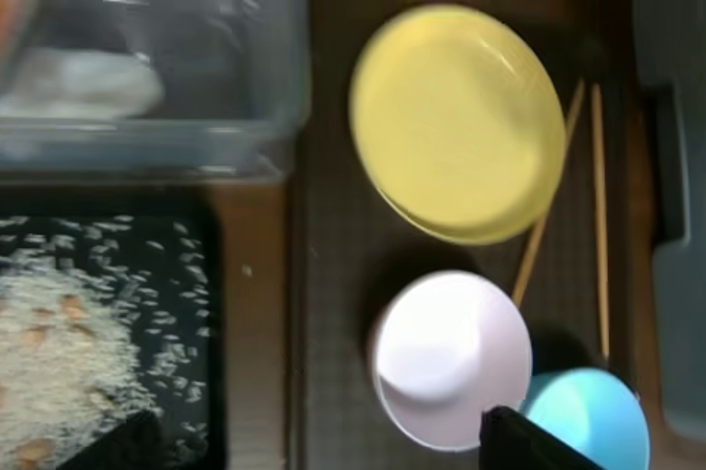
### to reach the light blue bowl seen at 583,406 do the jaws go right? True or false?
True

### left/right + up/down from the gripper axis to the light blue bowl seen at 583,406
220 mm right / 204 mm down

